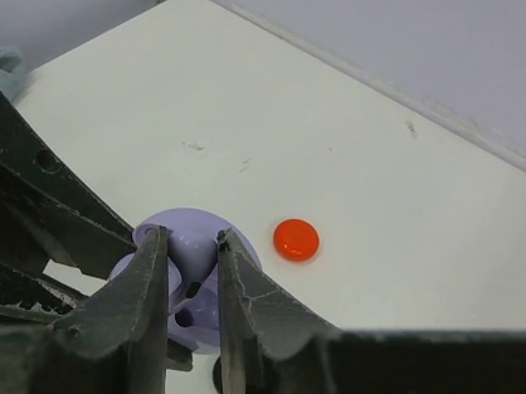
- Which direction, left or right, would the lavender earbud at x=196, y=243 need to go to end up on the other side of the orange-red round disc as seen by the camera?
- right
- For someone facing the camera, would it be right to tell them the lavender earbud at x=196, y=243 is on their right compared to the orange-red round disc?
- yes
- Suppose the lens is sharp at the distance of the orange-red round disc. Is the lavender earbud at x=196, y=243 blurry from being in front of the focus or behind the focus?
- in front of the focus
